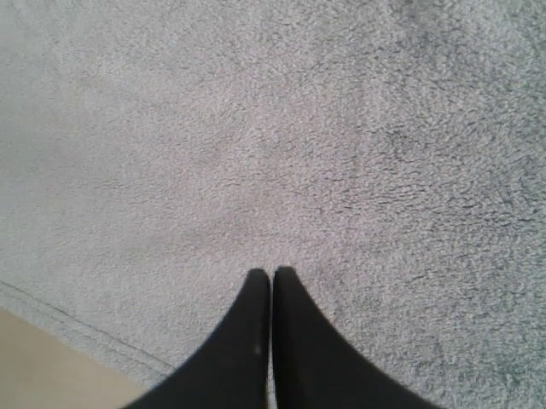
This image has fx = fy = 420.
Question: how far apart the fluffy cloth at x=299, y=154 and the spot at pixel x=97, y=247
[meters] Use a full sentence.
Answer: The spot at pixel x=97, y=247 lies at a distance from the fluffy cloth at x=299, y=154 of about 0.16 meters.

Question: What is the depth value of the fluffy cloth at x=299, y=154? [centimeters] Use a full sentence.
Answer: Relative to the camera, the fluffy cloth at x=299, y=154 sits at a depth of 20 centimeters.

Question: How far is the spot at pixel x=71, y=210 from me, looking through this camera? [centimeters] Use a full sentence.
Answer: The spot at pixel x=71, y=210 sits 29 centimeters from the camera.

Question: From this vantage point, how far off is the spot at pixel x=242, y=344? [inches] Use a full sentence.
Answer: The spot at pixel x=242, y=344 is at a depth of 3 inches.

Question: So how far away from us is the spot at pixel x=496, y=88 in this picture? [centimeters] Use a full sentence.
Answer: The spot at pixel x=496, y=88 sits 15 centimeters from the camera.

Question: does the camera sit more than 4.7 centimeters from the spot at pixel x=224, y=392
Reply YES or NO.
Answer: YES

